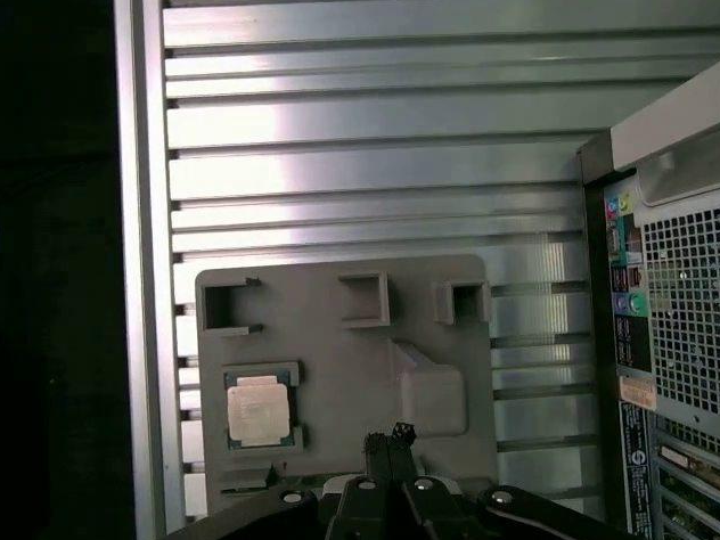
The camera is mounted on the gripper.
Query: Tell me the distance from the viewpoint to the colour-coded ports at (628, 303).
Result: The camera is 12in from the colour-coded ports at (628, 303).
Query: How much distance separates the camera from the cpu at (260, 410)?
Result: 13in from the camera.
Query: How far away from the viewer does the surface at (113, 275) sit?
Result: Depth: 46in.
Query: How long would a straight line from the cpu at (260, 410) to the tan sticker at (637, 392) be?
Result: My estimate is 10in.
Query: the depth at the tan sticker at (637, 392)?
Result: Around 12in.
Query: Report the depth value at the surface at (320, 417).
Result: 13in, roughly.
